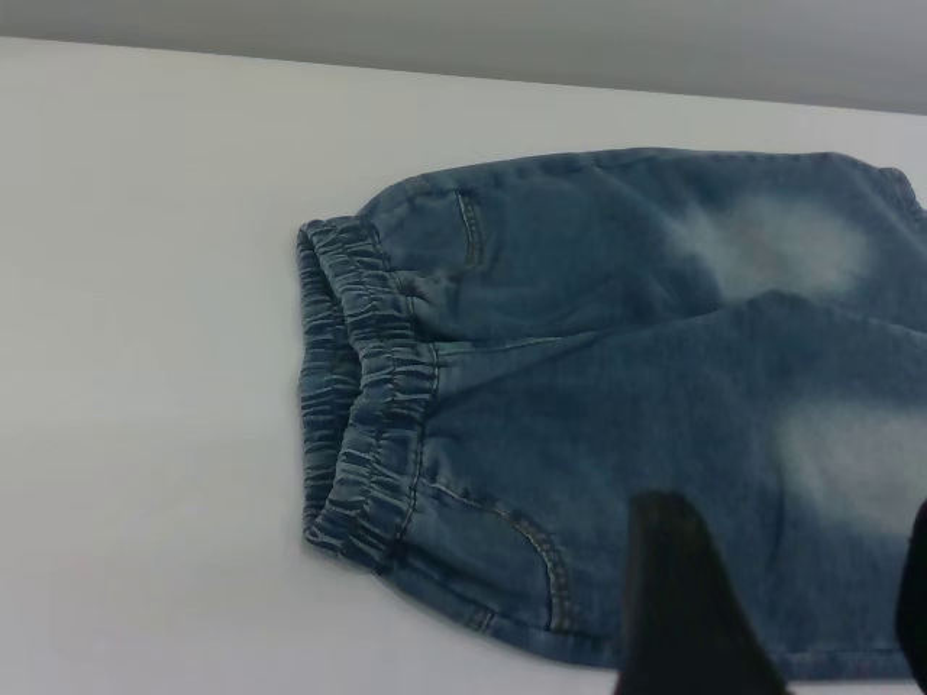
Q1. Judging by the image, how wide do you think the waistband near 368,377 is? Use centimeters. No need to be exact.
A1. Around 7 cm, I'd say.

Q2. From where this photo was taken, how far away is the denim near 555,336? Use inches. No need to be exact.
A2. That's 21 in.

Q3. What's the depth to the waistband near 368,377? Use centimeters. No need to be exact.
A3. 47 cm.

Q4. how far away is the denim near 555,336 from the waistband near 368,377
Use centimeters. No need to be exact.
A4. They're about 12 cm apart.

